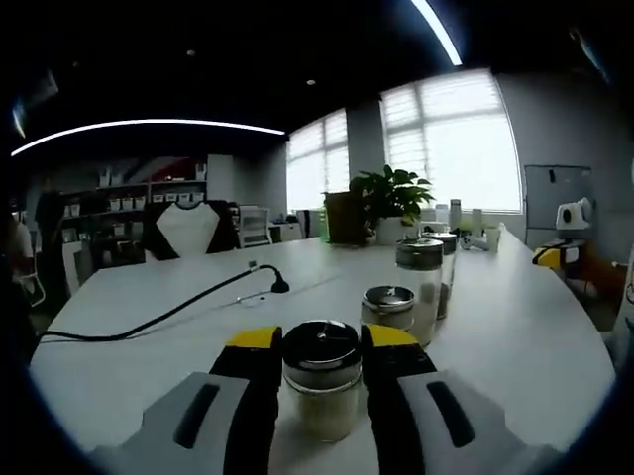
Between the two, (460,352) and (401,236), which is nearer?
(460,352)

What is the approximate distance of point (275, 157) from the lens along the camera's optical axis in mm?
4550

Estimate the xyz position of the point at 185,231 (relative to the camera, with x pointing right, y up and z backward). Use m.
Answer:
(-0.637, 0.018, -0.814)

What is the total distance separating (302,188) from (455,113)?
9.900 feet

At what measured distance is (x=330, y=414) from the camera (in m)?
0.09

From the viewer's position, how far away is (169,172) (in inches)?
144.12

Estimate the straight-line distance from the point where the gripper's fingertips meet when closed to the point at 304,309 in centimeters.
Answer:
22.1

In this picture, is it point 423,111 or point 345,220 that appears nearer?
point 345,220

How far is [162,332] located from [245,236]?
2.66 meters

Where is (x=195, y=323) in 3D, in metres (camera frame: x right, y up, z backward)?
(-0.197, -0.136, -0.257)

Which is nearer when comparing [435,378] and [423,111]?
[435,378]

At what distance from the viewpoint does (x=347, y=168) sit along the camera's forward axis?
3.21 m

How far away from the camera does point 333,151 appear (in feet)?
11.07

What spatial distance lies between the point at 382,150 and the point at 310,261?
247.9 centimetres

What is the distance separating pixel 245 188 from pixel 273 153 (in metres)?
1.17

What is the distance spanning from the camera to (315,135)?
3642 mm

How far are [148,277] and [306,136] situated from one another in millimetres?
3979

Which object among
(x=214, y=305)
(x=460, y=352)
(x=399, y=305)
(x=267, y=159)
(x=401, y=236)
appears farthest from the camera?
(x=267, y=159)

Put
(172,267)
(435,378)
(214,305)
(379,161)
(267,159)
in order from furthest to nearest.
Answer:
(267,159), (379,161), (172,267), (214,305), (435,378)

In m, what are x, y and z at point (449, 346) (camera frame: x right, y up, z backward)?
(0.149, -0.132, -0.187)

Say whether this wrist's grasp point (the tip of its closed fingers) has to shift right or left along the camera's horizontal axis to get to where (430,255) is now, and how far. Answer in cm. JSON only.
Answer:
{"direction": "right", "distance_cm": 10.9}

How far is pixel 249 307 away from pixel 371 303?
25.6 cm

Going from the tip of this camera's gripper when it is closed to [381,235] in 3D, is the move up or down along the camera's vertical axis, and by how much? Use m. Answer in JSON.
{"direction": "up", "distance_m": 0.050}

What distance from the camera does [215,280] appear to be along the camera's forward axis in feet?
1.55

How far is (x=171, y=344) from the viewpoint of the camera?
0.624 feet

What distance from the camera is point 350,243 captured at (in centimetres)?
99.7

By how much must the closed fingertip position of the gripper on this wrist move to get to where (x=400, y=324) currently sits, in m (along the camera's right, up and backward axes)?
(0.062, -0.018, -0.017)
